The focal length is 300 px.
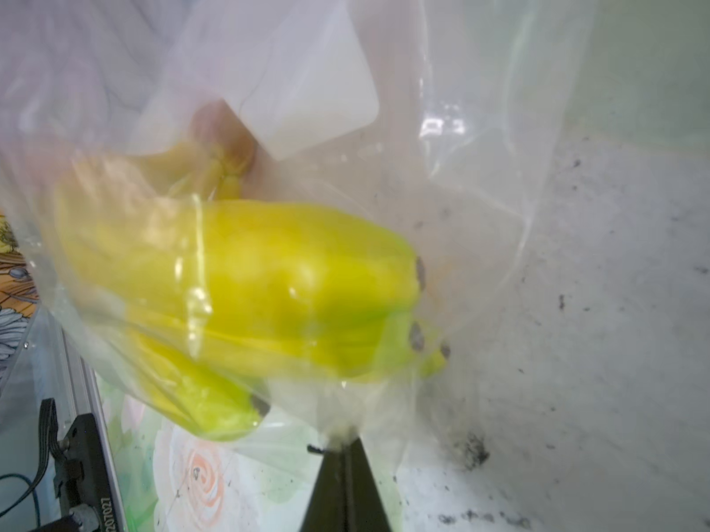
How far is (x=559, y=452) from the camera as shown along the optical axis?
0.094 metres

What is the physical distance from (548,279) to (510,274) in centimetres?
1.1

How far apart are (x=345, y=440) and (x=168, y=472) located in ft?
0.598

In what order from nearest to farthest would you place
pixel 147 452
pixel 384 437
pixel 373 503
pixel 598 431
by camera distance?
pixel 373 503
pixel 598 431
pixel 384 437
pixel 147 452

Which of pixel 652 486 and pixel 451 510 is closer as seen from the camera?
pixel 652 486

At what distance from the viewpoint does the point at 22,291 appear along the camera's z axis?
359mm

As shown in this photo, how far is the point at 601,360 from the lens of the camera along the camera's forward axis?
0.303 feet

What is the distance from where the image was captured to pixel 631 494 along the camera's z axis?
3.35 inches

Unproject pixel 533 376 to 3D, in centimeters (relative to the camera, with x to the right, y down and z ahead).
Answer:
(5.9, 3.5, 10.0)

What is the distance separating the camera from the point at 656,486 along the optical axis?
0.273 ft

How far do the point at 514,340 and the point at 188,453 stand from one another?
0.201 meters

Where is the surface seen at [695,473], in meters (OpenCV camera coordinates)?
(0.090, 0.051, 0.080)

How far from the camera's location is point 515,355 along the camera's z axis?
0.104 m

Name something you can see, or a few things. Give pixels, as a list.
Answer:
- zip-top bag (470, 194)

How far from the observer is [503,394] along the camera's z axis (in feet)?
0.340

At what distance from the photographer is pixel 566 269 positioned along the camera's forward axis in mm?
99

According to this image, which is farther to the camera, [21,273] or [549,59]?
[21,273]

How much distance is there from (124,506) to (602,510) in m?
0.303
